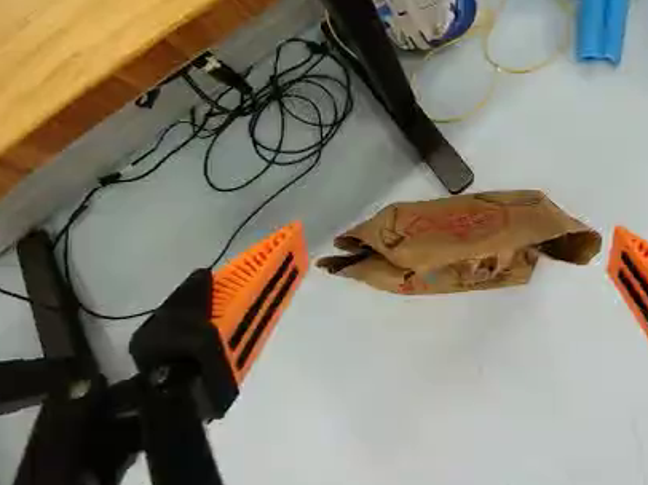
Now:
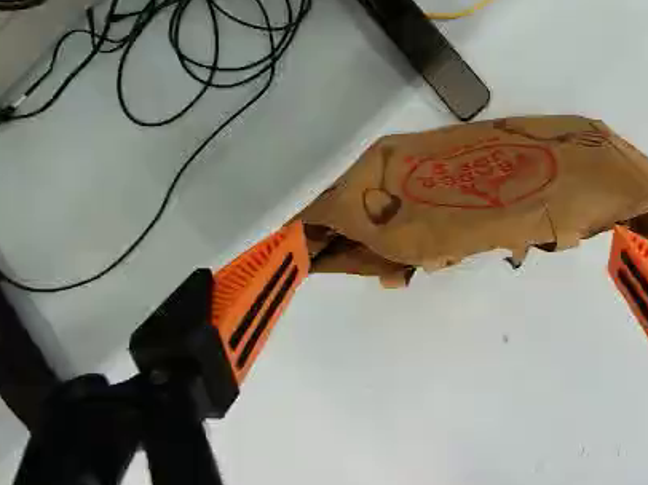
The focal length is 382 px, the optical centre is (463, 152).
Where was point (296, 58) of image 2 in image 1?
[337, 146]
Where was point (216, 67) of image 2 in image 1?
[279, 150]
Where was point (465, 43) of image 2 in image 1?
[456, 140]
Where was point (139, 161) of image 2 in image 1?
[211, 217]
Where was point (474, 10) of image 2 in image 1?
[464, 118]
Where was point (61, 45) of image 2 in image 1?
[168, 131]
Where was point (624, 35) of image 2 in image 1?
[571, 137]
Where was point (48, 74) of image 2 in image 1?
[154, 150]
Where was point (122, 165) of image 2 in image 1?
[197, 219]
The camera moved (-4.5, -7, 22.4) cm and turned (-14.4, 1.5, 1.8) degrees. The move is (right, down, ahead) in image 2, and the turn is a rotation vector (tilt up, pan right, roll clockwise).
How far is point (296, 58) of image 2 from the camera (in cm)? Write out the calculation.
Same point in image 1: (337, 146)
Lens distortion: small
Corrected for the turn = (337, 146) rotated by (14.4, -1.5, -1.8) degrees = (319, 51)
Shift in x = 319 - 296 = 23 px
Pixels from centre = 319 - 463 = -144 px
Depth = (focal length * move right - pixels from centre * move ahead) / shift = (382 * (-4.5) - (-144) * 22.4) / 23 = (-1719 - (-3225.6)) / 23 = 1506.6 / 23 = 65.5 cm
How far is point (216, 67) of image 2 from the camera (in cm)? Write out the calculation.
Same point in image 1: (279, 150)
Lens distortion: small
Corrected for the turn = (279, 150) rotated by (14.4, -1.5, -1.8) degrees = (259, 57)
Shift in x = 259 - 216 = 43 px
Pixels from centre = 259 - 463 = -204 px
Depth = (focal length * move right - pixels from centre * move ahead) / shift = (382 * (-4.5) - (-204) * 22.4) / 43 = (-1719 - (-4569.6)) / 43 = 2850.6 / 43 = 66.3 cm
